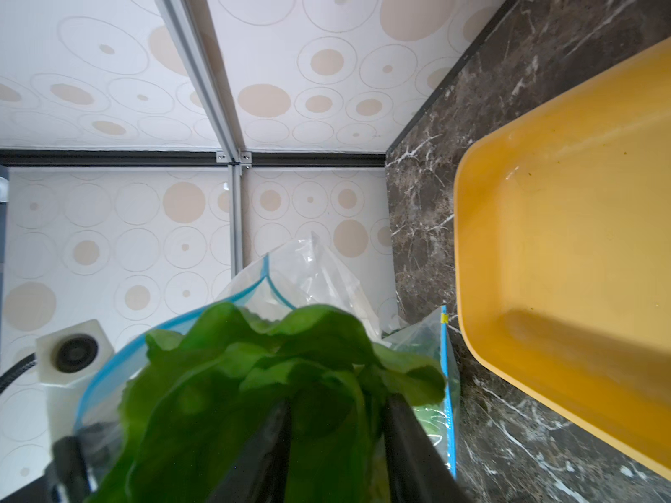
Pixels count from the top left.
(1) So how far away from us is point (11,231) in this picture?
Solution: approx. 67.7 cm
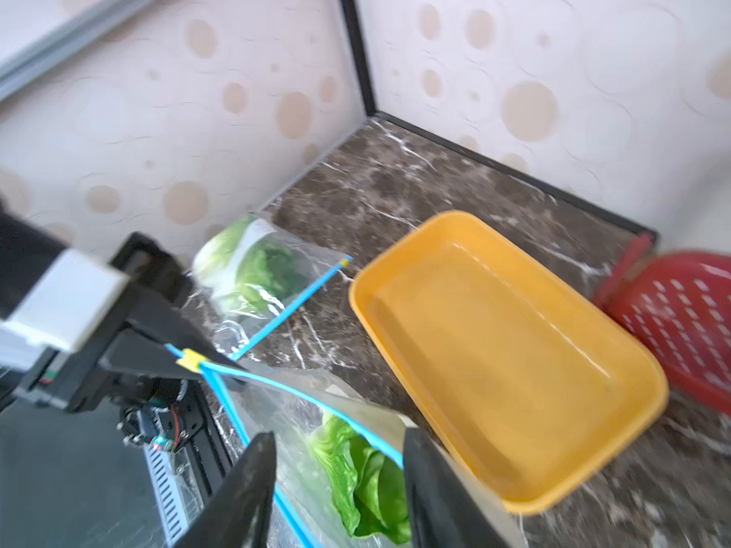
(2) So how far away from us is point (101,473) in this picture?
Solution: approx. 50.8 cm
